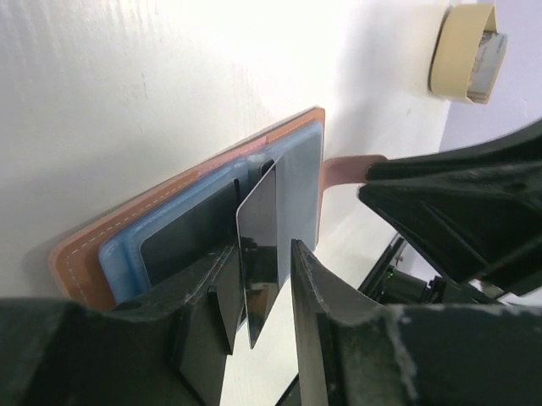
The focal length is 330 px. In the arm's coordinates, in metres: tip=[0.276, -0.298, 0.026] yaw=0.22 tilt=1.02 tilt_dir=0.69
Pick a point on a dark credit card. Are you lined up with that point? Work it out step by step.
Dark credit card: pixel (261, 241)
Spot straight below the gripper: (255, 238)
Gap right in the picture ~ 0.006 m
Gap up in the picture ~ -0.005 m
Picture right, in the arm's axes = (cos(yaw), sin(yaw)) = (cos(0.22), sin(0.22)) = (0.976, 0.218)
Picture up, in the arm's axes = (-sin(yaw), cos(yaw)) = (-0.218, 0.976)
Move = gap right * picture right + gap up * picture up = 0.006 * (0.976, 0.218) + (-0.005) * (-0.218, 0.976) = (0.007, -0.004) m
New position = tip + move = (0.276, -0.298) + (0.007, -0.004) = (0.283, -0.302) m
Length of the move = sqrt(0.007**2 + (-0.004)**2) = 0.008 m
Lined up (within 0.02 m)? 0.008 < 0.02, so yes
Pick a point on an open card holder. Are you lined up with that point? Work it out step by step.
Open card holder: pixel (81, 265)
Spot straight below the gripper: (255, 238)
Gap right in the picture ~ -0.068 m
Gap up in the picture ~ 0.022 m, after correcting for the viewing angle (in raw pixels, the point is below the landing spot)
Picture right, in the arm's axes = (cos(yaw), sin(yaw)) = (cos(0.22), sin(0.22)) = (0.976, 0.218)
Picture up, in the arm's axes = (-sin(yaw), cos(yaw)) = (-0.218, 0.976)
Move = gap right * picture right + gap up * picture up = -0.068 * (0.976, 0.218) + 0.022 * (-0.218, 0.976) = (-0.071, 0.007) m
New position = tip + move = (0.276, -0.298) + (-0.071, 0.007) = (0.205, -0.291) m
Length of the move = sqrt((-0.071)**2 + 0.007**2) = 0.071 m
Lined up (within 0.02 m)? 0.071 >= 0.02, so no
